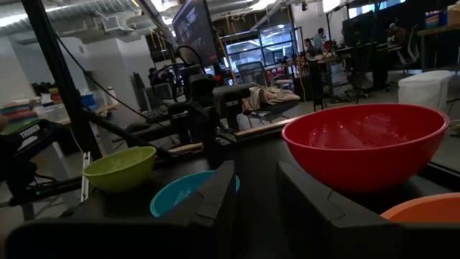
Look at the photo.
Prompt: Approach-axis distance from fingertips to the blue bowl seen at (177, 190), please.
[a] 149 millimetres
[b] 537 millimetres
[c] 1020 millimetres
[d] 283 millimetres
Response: d

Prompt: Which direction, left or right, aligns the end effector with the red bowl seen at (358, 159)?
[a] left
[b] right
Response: b

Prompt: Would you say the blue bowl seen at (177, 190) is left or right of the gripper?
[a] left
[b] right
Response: a

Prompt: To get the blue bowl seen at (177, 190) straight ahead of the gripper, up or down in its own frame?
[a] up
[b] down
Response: b

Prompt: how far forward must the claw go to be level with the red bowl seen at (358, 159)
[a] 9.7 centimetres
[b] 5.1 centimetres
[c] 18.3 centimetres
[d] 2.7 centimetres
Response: c

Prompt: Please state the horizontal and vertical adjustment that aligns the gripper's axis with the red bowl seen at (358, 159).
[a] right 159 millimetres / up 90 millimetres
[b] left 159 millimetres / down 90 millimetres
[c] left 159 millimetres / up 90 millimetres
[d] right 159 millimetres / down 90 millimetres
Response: d

